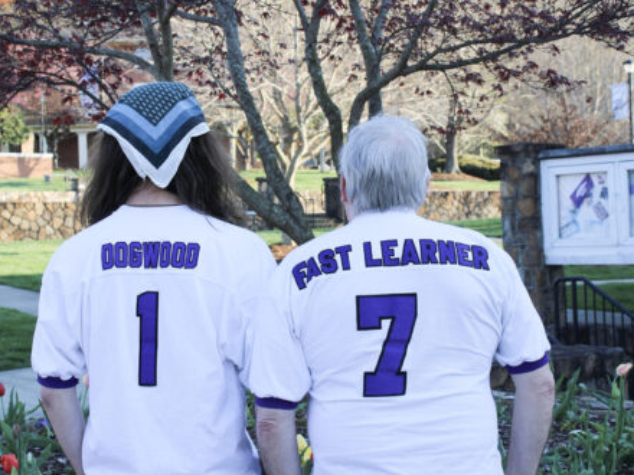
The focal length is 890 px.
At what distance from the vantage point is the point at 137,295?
213 centimetres

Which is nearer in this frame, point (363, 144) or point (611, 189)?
point (363, 144)

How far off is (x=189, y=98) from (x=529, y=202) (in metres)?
8.18

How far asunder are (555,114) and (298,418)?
3410cm

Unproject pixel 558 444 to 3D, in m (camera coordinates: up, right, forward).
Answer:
(-1.12, 1.31, 4.93)

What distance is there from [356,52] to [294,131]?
3538 millimetres

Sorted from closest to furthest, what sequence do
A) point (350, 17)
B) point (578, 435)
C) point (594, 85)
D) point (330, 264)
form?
point (330, 264), point (578, 435), point (350, 17), point (594, 85)

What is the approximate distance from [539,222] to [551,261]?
45 cm

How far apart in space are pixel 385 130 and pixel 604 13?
4852 mm

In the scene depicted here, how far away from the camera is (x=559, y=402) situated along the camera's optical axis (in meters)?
5.48

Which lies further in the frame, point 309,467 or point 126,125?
point 309,467

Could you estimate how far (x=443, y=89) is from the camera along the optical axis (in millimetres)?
22026

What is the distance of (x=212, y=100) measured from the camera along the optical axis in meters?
22.6

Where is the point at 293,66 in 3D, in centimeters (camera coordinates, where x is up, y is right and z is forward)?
(431, -60, 2249)

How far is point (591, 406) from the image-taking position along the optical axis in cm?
581

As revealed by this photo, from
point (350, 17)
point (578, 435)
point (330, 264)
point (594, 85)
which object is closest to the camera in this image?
point (330, 264)

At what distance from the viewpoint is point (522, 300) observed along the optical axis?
217cm

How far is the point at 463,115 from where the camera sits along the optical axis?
894 cm

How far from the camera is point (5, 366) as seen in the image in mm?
7790

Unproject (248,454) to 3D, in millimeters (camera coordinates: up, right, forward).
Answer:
(-545, -172, 2248)

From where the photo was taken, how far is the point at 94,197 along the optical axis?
2.36 meters

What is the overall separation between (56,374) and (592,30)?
550cm

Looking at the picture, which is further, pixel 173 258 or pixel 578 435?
pixel 578 435
